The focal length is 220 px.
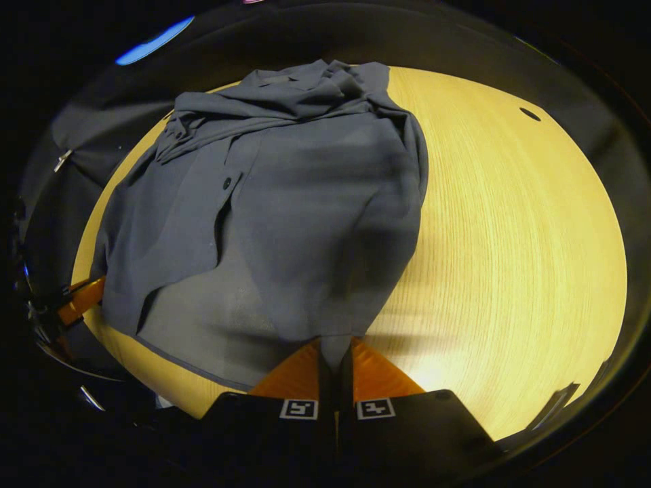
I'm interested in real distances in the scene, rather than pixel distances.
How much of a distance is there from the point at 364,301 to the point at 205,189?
0.204 metres

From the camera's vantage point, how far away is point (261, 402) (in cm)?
6.3

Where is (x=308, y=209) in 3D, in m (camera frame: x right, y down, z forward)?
(-0.013, -0.031, 0.171)

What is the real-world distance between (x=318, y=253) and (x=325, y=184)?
69 mm

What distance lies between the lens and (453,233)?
151 mm

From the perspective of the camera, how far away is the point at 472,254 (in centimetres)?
14.1

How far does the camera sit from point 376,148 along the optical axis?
7.27 inches

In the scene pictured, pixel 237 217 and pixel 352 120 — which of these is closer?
pixel 237 217

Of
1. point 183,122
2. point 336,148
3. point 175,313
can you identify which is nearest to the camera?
point 175,313

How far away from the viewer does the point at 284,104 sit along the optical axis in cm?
20.5

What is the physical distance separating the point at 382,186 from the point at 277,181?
0.307ft

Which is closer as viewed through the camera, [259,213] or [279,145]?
[259,213]

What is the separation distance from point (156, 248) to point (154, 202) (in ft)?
0.299

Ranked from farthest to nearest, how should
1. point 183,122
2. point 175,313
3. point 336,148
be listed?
point 183,122, point 336,148, point 175,313

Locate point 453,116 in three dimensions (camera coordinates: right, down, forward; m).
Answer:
(0.175, -0.204, 0.214)

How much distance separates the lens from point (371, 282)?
143 mm

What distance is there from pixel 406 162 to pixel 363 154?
0.041 metres

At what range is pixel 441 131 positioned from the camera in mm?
202

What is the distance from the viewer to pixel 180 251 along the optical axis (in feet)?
0.585

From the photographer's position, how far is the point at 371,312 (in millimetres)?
138

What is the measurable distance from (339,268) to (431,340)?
8.8 centimetres

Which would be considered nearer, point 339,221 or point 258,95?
point 339,221

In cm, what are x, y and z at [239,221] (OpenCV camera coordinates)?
(-7.6, -2.3, 17.9)
